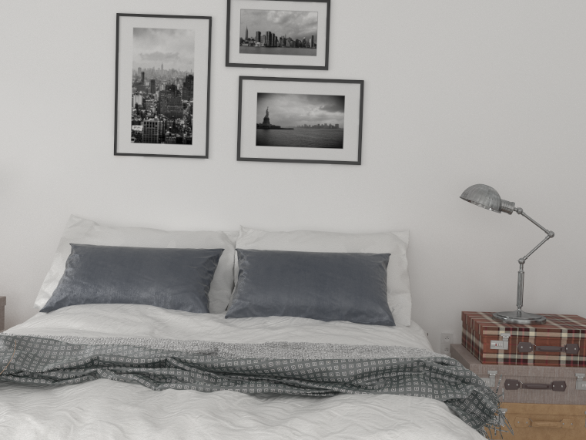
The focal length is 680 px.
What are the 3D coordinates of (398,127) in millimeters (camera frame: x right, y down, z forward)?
(613, -536, 3960)

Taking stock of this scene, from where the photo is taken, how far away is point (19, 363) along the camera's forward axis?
7.08 feet

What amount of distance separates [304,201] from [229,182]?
0.45 metres

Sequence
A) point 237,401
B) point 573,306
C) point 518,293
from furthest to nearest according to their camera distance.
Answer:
point 573,306 → point 518,293 → point 237,401

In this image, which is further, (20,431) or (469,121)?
(469,121)

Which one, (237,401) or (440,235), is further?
(440,235)

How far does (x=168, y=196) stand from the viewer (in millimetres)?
4023

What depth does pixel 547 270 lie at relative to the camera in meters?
3.94

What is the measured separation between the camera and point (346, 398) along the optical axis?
202 centimetres

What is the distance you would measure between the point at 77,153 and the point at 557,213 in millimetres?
2820

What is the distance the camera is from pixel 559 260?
3.93 m

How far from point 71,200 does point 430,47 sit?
2262 mm

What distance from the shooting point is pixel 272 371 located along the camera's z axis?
83.9 inches

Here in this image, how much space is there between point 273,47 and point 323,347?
6.74 ft

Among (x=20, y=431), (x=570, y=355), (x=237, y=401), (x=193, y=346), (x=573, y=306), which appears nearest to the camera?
(x=20, y=431)

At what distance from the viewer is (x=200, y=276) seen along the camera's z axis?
11.3ft

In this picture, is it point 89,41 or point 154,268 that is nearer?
point 154,268

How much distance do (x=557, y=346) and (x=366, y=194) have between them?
1365 millimetres

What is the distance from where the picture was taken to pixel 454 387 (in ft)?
6.84

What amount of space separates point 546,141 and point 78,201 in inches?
108

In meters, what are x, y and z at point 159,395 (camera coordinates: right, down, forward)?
(-0.40, 0.53, 2.06)

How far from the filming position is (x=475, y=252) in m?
3.95

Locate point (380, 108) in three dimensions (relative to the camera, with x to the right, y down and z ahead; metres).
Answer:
(0.51, -0.65, 3.96)
